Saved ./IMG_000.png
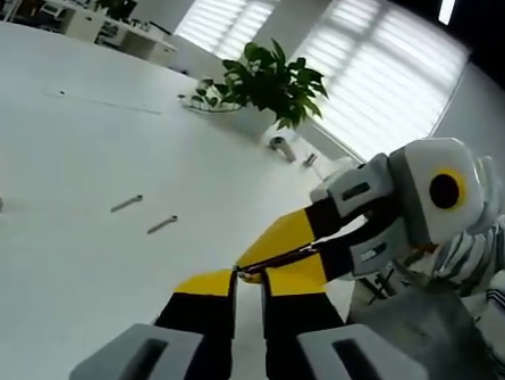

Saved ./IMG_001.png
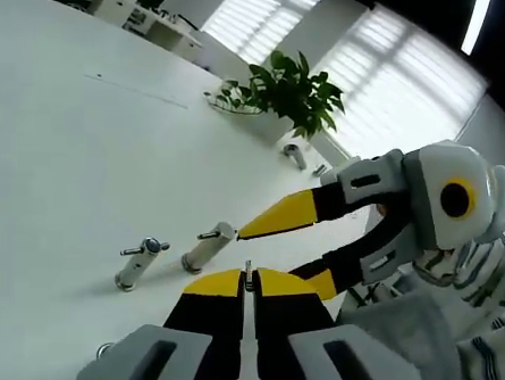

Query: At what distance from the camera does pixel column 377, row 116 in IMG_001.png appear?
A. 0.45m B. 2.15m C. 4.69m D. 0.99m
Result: B
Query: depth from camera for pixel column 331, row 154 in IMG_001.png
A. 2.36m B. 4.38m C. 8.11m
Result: A
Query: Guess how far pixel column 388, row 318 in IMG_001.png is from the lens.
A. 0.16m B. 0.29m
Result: B
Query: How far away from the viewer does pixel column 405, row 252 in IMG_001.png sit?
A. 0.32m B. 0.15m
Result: B
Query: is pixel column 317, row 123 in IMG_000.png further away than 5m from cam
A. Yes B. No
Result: B
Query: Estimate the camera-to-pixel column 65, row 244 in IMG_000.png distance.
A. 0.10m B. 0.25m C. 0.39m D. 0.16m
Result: D
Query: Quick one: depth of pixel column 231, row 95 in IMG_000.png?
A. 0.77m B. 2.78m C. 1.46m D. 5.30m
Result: A
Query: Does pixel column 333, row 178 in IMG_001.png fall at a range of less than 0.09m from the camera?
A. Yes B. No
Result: B
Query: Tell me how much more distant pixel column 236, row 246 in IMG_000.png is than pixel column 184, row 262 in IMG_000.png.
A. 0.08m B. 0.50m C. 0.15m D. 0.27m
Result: A
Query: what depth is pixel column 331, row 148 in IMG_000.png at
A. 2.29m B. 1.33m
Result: A
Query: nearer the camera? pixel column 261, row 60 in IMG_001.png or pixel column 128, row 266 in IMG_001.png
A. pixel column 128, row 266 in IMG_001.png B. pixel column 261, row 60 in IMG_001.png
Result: A
